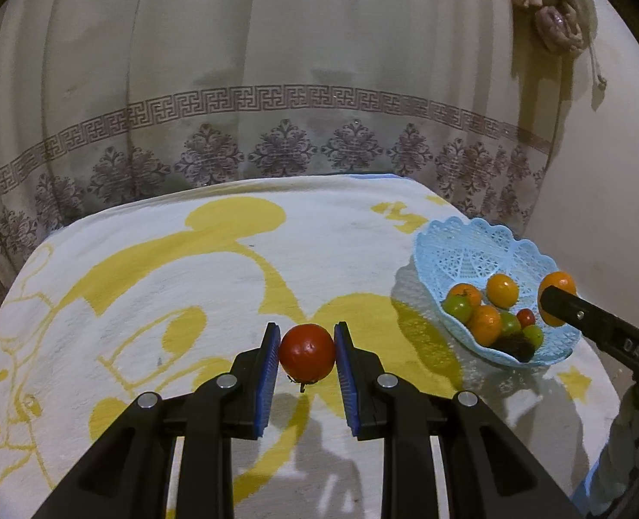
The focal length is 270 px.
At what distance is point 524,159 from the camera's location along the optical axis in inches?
27.99

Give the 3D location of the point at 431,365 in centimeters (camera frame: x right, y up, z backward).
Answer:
(9.9, -9.3, -20.7)

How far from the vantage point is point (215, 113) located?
16.24 inches

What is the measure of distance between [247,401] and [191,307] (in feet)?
0.657

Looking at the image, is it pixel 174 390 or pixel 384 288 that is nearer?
pixel 174 390

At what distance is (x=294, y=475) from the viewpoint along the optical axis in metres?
0.136

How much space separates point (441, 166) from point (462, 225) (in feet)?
1.082

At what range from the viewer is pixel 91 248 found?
28.2 cm

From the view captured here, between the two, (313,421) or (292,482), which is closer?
(292,482)

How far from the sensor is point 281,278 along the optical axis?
286mm

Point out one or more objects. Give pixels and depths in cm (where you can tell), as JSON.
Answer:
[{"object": "patterned curtain", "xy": [267, 107], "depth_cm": 42.9}, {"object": "light blue lace basket", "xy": [474, 254]}, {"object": "red tomato", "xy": [308, 351], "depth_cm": 11.2}]

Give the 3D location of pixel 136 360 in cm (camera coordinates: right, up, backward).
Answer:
(-16.4, -9.1, -18.5)

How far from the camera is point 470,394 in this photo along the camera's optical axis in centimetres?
6.8

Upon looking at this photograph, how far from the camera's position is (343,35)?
14.88 inches

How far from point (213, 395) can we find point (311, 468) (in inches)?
4.99

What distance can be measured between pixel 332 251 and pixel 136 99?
16.36 inches

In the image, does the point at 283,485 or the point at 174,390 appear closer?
the point at 283,485

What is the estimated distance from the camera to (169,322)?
22.6cm
